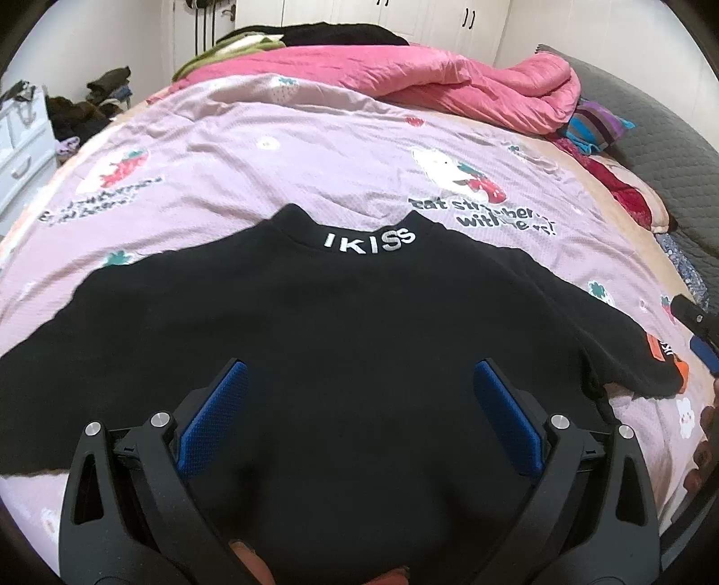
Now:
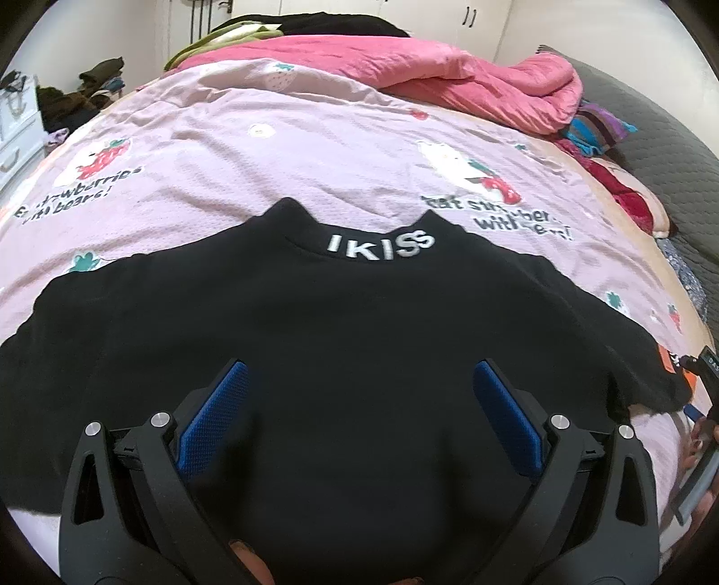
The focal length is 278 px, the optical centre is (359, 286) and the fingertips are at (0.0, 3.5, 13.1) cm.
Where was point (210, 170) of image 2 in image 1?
[225, 180]
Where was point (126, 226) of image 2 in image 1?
[154, 228]
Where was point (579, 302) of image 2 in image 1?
[556, 290]
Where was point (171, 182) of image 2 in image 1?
[191, 191]
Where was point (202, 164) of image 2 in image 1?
[217, 174]
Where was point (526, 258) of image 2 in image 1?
[503, 251]
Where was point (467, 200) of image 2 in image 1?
[451, 201]
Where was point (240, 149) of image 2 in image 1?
[250, 161]
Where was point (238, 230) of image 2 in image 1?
[251, 231]
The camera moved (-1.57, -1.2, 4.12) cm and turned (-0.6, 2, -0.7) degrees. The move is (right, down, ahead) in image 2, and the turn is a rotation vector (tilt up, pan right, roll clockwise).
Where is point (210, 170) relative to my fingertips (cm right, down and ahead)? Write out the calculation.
In image 1: (225, 180)
Lens distortion: too large to triangulate
Depth: about 22.7 cm
Right of the camera: about -14.6 cm
Down from the camera: about -11.4 cm
From the fingertips = (right, down, depth) - fingertips = (-14.6, -11.4, 22.7) - (0.0, 3.5, 13.1) = (-14.6, -14.9, 9.6) cm
Between the fingers? no
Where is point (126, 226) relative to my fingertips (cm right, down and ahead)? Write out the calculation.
In image 1: (154, 228)
Lens distortion: too large to triangulate
Depth: about 17.2 cm
Right of the camera: about -20.0 cm
Down from the camera: about -5.2 cm
From the fingertips = (right, down, depth) - fingertips = (-20.0, -5.2, 17.2) - (0.0, 3.5, 13.1) = (-20.0, -8.7, 4.1) cm
Between the fingers? no
